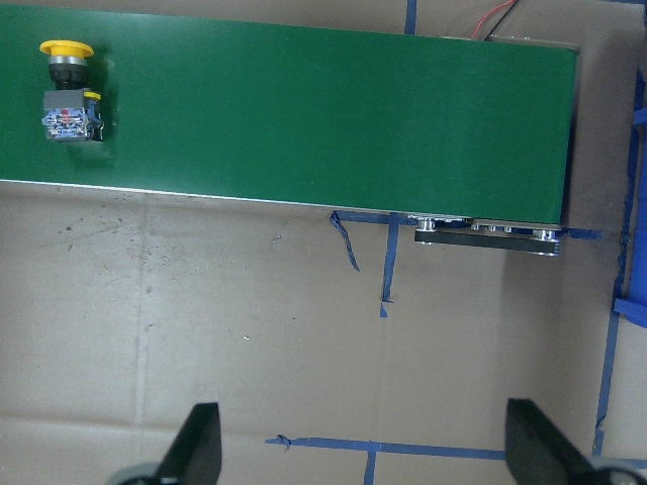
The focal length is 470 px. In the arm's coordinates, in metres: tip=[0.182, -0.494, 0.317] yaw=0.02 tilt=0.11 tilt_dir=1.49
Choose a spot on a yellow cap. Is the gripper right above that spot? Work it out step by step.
Yellow cap: at (55, 47)
Where the gripper would land: (335, 298)
Gap right in the picture ≈ -0.226 m
Gap up in the picture ≈ 0.223 m
Picture right, in the arm's axes = (cos(yaw), sin(yaw)) = (cos(0.02), sin(0.02)) = (1.000, 0.020)
Picture up, in the arm's axes = (-sin(yaw), cos(yaw)) = (-0.020, 1.000)
Move = gap right · picture right + gap up · picture up = -0.226 · (1.000, 0.020) + 0.223 · (-0.020, 1.000) = (-0.230, 0.218) m
Target = tip + move = (0.182, -0.494) + (-0.230, 0.218) = (-0.048, -0.276) m
Length of the move = √((-0.230)² + 0.218²) = 0.317 m
Lined up (within 0.02 m)? 0.317 ≥ 0.02, so no
